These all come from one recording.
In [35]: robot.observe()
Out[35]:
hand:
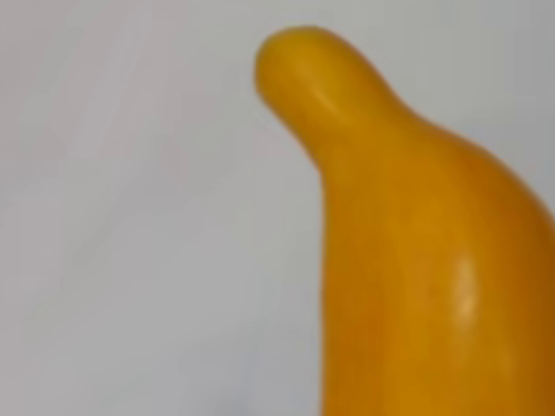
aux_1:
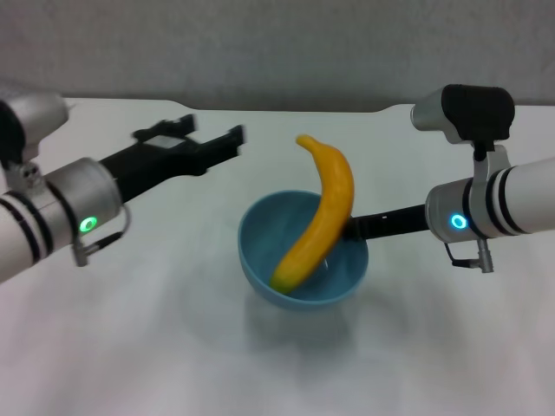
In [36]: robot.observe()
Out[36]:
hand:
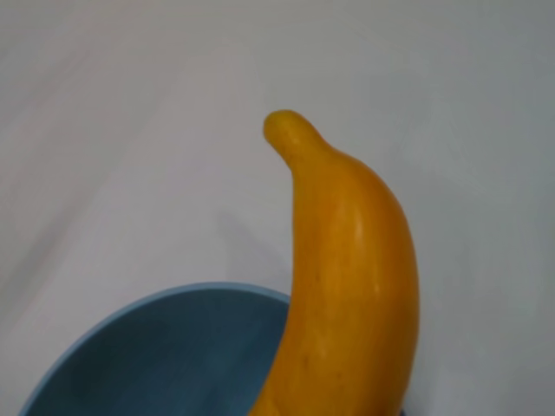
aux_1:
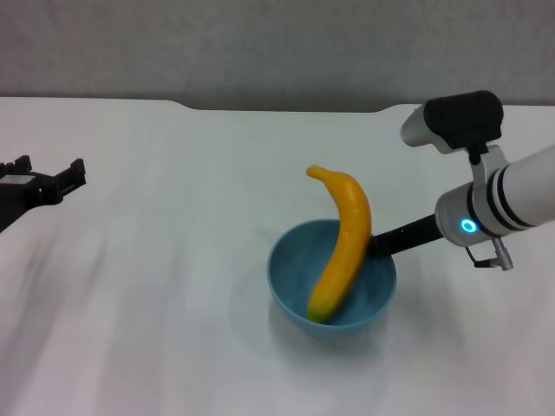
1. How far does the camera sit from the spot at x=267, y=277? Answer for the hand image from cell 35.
around 38.9 cm
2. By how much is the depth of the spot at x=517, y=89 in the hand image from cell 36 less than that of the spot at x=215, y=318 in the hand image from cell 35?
6.3 cm
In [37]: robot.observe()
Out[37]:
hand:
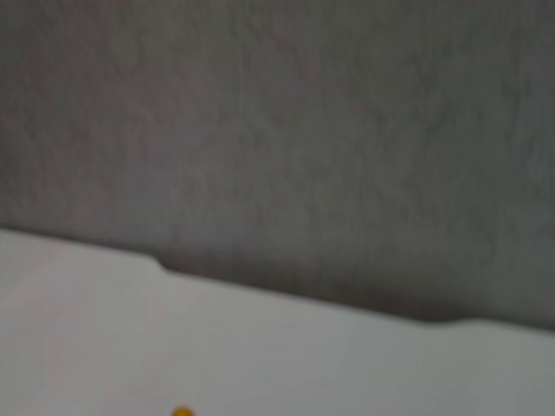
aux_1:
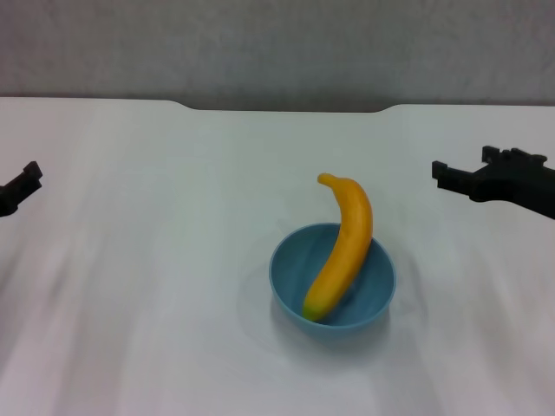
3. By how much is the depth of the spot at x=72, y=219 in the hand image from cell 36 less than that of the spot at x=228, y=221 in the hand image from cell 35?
6.3 cm
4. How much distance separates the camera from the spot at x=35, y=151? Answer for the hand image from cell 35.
around 46.9 cm
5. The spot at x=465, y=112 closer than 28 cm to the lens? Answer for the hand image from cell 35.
nope
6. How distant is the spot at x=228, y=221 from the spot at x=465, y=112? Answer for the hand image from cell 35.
around 8.5 cm
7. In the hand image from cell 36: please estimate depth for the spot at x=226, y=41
around 40.0 cm
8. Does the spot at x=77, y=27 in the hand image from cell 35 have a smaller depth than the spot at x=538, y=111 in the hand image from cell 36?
nope
